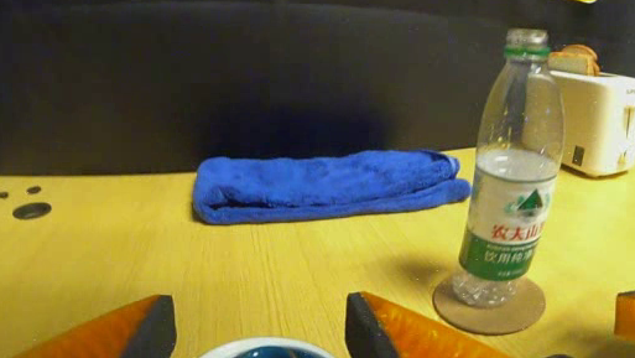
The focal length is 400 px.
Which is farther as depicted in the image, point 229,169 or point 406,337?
point 229,169

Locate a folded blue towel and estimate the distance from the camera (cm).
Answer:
[326, 183], 55.1 cm

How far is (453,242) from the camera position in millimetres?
407

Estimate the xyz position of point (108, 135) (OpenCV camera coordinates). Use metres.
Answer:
(-0.301, -0.064, 0.522)

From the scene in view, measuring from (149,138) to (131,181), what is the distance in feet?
0.295

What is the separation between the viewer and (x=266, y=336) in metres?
0.278

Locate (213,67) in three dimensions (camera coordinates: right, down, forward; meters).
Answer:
(-0.136, -0.165, 0.496)

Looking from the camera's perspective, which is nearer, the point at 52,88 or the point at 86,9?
the point at 86,9

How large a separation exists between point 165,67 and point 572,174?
0.651 meters

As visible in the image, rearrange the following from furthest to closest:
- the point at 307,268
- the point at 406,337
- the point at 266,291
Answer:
1. the point at 307,268
2. the point at 266,291
3. the point at 406,337

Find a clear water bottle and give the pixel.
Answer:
(513, 188)

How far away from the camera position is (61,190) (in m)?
0.521

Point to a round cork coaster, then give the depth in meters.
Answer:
(489,306), 0.285 meters

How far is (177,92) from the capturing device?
0.507m

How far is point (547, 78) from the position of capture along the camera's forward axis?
0.693 ft

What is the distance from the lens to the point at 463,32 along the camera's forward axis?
553 mm

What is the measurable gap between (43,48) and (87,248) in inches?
11.91

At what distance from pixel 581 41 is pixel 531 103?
61.3 cm

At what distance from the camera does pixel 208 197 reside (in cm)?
46.5

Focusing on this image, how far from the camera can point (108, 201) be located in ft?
1.657
